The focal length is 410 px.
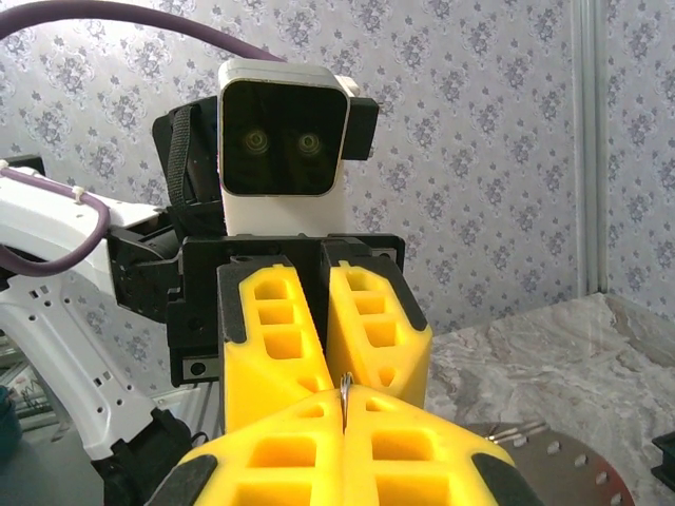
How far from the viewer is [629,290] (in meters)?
0.753

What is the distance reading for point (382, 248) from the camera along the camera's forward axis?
187mm

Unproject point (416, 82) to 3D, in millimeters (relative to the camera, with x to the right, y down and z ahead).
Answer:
(128, -284, 681)

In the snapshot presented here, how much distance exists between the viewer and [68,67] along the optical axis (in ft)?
1.982

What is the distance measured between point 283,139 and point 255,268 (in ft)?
0.156

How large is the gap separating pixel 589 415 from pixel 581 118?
508 millimetres

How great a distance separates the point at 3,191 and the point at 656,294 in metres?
0.897

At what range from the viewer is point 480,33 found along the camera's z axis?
0.673m

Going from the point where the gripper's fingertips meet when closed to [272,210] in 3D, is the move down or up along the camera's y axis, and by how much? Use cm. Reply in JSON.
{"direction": "up", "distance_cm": 5.3}

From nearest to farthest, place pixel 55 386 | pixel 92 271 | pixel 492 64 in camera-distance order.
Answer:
1. pixel 92 271
2. pixel 55 386
3. pixel 492 64

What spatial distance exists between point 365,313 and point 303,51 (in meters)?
0.616

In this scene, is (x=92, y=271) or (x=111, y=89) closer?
(x=92, y=271)

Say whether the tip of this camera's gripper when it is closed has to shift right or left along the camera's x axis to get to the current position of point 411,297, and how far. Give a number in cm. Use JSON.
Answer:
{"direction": "right", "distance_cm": 2.3}

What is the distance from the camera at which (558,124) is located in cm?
73.5

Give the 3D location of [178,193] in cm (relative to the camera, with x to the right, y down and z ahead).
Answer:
(-9.2, -3.4, 23.6)

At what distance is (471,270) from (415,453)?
758 mm

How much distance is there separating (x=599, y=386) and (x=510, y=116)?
17.95 inches

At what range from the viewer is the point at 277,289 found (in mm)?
133

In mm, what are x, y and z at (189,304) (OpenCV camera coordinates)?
(-57, 19, 156)

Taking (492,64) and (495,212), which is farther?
(495,212)

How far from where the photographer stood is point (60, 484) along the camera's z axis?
1.916 feet

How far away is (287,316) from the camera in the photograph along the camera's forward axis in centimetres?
12.2

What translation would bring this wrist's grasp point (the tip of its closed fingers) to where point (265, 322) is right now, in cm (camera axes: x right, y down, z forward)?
(-2.3, -1.5, 2.7)

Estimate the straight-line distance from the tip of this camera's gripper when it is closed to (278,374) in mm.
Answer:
18

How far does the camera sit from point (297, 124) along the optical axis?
0.475ft

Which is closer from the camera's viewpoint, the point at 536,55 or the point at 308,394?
the point at 308,394

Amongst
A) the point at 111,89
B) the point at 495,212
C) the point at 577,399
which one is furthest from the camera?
the point at 495,212
